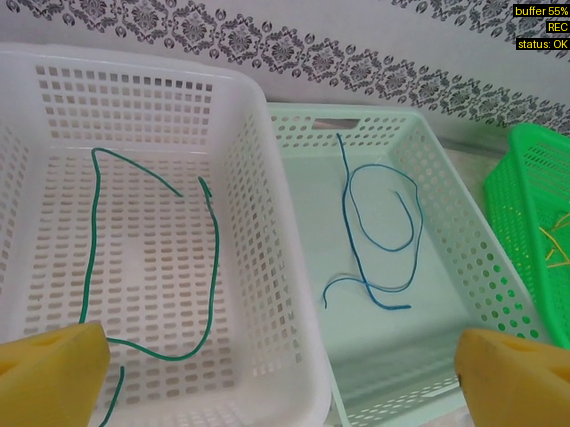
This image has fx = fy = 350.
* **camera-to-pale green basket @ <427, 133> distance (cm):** 46.4
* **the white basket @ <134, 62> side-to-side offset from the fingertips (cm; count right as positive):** -14.6
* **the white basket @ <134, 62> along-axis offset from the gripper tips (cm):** 30.2
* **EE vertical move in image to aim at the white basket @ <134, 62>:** up
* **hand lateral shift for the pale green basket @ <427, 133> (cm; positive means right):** +19.4
